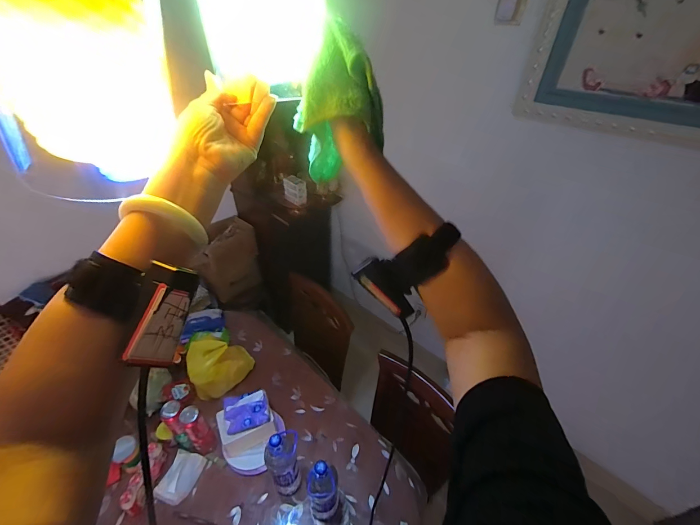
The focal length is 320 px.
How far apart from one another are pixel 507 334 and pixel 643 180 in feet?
2.31

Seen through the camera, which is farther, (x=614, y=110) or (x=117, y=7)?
(x=614, y=110)

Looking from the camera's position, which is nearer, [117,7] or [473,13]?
[117,7]

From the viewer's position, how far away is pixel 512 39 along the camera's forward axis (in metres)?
1.02

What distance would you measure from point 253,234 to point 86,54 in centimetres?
167.5

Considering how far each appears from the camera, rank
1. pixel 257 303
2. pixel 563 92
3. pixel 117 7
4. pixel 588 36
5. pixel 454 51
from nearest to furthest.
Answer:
pixel 117 7, pixel 588 36, pixel 563 92, pixel 454 51, pixel 257 303

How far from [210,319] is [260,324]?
0.746 feet

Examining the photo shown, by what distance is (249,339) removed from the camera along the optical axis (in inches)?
56.87

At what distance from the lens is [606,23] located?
85.5cm

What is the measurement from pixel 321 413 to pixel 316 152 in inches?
42.80

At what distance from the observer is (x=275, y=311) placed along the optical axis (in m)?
1.90

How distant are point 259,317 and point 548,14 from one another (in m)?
1.56

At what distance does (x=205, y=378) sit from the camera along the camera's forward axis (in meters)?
1.09

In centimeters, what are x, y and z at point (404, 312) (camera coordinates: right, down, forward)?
(5.5, 5.1, 32.1)

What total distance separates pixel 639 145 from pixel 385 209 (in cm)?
95.4

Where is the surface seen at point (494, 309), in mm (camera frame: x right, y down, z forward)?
(128, 41, 280)

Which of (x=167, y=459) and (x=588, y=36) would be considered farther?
(x=167, y=459)

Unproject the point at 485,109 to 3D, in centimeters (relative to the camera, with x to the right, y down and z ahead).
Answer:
(47.7, -54.1, 111.7)

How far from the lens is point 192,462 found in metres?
0.98

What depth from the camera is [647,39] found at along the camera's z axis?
816mm

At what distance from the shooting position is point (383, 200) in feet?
0.99

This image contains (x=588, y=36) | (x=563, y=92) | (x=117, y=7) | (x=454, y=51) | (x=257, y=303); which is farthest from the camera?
(x=257, y=303)

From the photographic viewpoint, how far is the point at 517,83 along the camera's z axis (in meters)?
1.05
